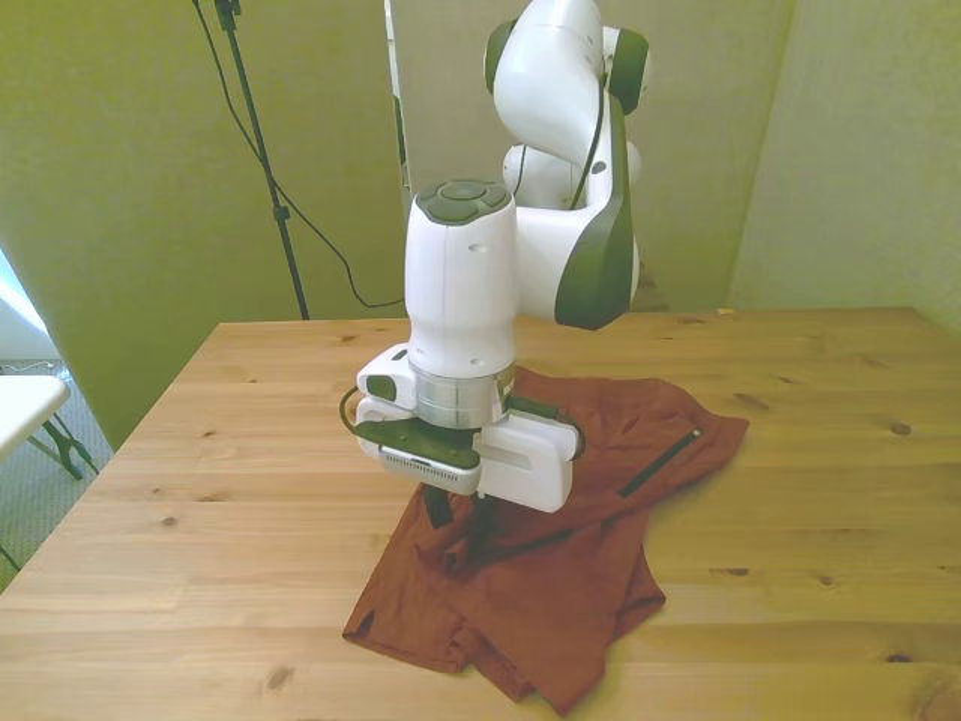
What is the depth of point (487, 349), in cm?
44.4
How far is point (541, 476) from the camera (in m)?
0.48
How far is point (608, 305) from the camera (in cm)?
48.0
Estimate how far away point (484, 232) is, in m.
0.40
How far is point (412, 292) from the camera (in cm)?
43.3
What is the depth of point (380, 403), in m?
0.51
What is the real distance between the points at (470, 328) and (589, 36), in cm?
38.9
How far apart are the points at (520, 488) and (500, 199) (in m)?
0.23
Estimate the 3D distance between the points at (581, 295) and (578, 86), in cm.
22.9
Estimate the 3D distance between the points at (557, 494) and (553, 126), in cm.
35.7
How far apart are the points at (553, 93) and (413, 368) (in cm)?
30.8
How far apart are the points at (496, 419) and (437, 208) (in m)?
0.17
